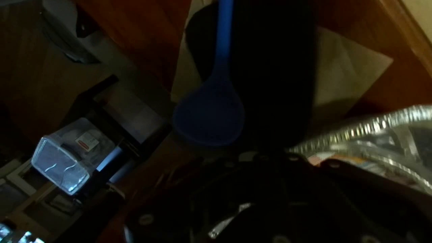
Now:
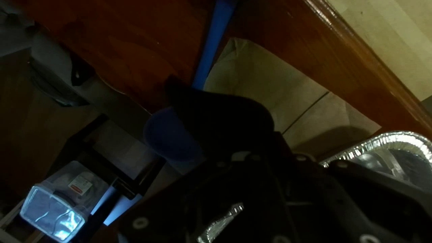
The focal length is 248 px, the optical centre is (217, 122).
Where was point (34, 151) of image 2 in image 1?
[49, 106]
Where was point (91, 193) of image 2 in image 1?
[98, 150]
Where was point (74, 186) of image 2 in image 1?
[81, 142]
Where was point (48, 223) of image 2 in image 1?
[56, 174]
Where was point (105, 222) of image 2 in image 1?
[110, 180]
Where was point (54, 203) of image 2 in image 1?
[62, 156]
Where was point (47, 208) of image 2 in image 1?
[55, 160]
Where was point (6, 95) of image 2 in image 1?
[22, 47]
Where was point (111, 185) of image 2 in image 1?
[117, 145]
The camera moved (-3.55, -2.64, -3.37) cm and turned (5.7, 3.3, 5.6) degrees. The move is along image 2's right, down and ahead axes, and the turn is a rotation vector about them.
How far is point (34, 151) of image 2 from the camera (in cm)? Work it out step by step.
Same point in image 1: (49, 106)
Lens distortion: small
With the camera's turn undone = (49, 106) rotated by (-5.7, -3.3, -5.6) degrees = (27, 148)
Parallax in x = 27 - 34 = -7 px, too small to triangulate
Depth ≈ 216.6 cm
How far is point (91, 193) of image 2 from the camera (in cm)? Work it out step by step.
Same point in image 1: (98, 150)
Lens distortion: small
With the camera's turn undone = (98, 150) rotated by (-5.7, -3.3, -5.6) degrees = (82, 189)
Parallax in x = 82 - 91 = -9 px, too small to triangulate
Depth ≈ 138.4 cm
